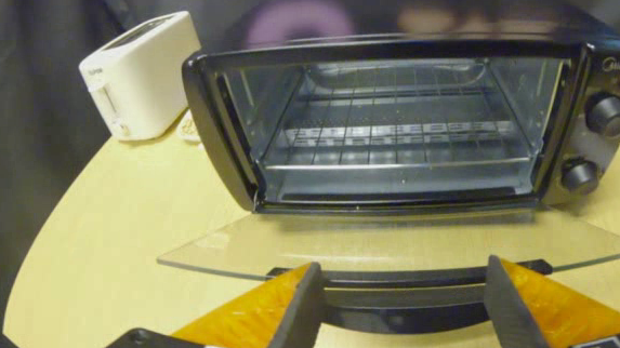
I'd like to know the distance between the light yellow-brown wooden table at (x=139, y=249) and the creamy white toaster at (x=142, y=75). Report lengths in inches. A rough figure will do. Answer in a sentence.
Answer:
The real-world distance between the light yellow-brown wooden table at (x=139, y=249) and the creamy white toaster at (x=142, y=75) is approximately 11 inches.
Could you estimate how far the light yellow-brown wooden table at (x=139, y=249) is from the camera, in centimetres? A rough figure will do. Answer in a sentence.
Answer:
The light yellow-brown wooden table at (x=139, y=249) lies at roughly 37 centimetres from the camera.
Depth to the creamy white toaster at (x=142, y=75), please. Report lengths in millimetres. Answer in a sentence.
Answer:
The distance between the lens and the creamy white toaster at (x=142, y=75) is 461 millimetres.
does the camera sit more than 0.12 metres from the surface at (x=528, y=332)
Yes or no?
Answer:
No.
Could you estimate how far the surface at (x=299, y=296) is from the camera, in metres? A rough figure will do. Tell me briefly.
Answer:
The depth of the surface at (x=299, y=296) is 0.12 metres.
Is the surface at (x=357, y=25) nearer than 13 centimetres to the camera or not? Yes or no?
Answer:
No.
